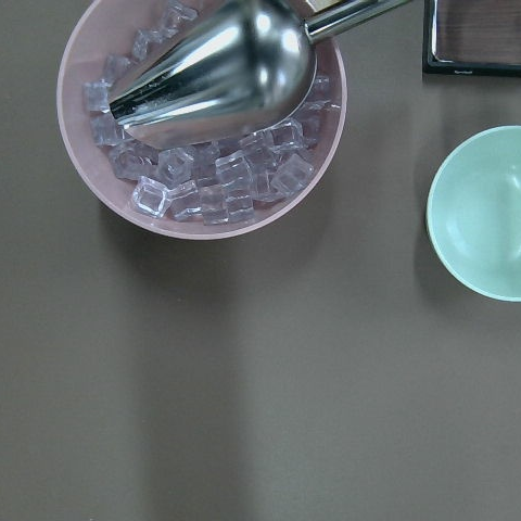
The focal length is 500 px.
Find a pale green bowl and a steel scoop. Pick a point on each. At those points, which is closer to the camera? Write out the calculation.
Pale green bowl: at (515, 203), depth: about 43.0 cm
Steel scoop: at (238, 75), depth: about 33.0 cm
Depths: 33.0 < 43.0
Closer to the camera: steel scoop
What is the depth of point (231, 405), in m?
0.432
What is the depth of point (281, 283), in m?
0.435
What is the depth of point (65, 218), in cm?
43.7
